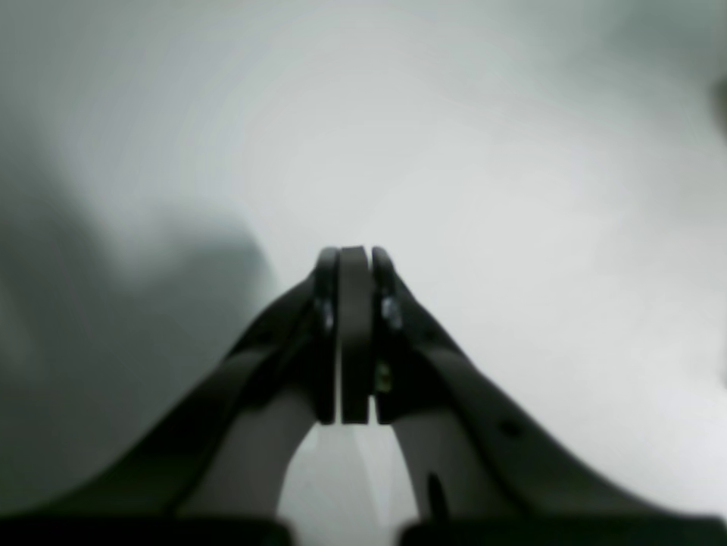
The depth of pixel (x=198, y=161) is 19.4 cm.
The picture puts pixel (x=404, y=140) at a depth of 18.2 cm.
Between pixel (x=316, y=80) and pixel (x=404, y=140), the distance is 5.1 cm.
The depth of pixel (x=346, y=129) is 18.6 cm.
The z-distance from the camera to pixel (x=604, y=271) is 16.6 cm.
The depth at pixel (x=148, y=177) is 19.7 cm.
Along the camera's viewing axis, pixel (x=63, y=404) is 19.5 cm out.
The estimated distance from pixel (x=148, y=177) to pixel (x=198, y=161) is 2.7 cm.
